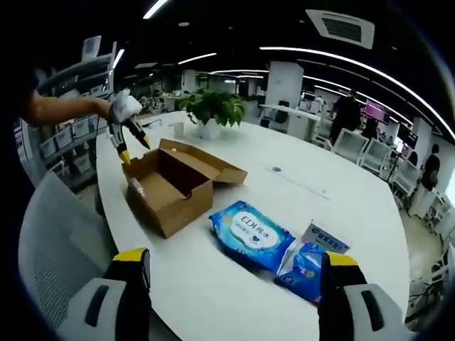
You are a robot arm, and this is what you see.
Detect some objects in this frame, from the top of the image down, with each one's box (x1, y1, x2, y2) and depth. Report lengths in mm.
1. green potted plant: [180, 90, 245, 139]; 692 mm
2. white office chair: [312, 119, 333, 148]; 2587 mm
3. white cup: [173, 122, 184, 138]; 814 mm
4. white office chair: [331, 128, 369, 164]; 1515 mm
5. open cardboard box: [122, 139, 247, 238]; 466 mm
6. blue wet wipes pack: [209, 201, 295, 274]; 289 mm
7. blue wet wipes pack: [275, 242, 325, 305]; 207 mm

